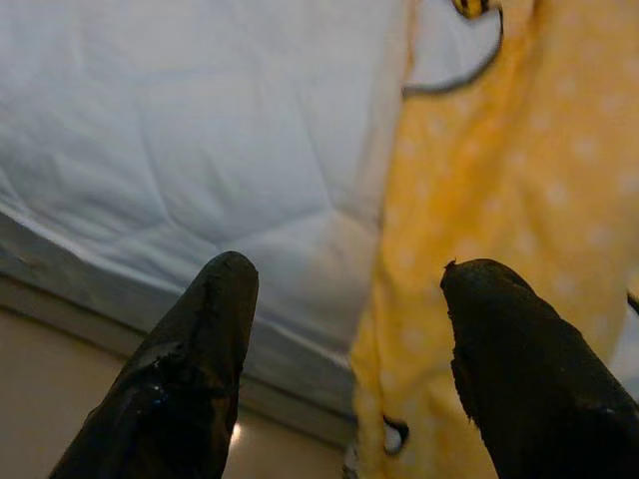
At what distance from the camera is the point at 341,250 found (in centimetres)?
27.1

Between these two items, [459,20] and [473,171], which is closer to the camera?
[473,171]

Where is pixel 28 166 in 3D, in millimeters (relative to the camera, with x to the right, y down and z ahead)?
(-210, -52, 294)

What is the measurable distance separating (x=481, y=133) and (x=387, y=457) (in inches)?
8.08

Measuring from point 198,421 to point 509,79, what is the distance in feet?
0.932

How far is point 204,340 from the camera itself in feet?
0.222

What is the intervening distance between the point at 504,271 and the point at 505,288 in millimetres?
11

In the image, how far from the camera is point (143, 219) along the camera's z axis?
28.8 cm

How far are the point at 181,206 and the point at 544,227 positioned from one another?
0.731 ft

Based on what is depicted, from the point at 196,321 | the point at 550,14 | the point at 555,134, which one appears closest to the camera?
the point at 196,321

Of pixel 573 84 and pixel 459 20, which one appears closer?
pixel 573 84

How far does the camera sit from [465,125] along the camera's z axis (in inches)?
10.19

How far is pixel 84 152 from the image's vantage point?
284mm

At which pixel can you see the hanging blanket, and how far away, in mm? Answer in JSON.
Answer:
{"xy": [499, 199], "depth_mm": 214}

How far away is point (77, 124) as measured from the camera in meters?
0.283

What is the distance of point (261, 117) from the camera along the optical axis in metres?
0.280

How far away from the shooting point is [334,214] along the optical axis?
271 mm

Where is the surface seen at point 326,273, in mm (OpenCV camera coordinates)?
(5, 25, 277)
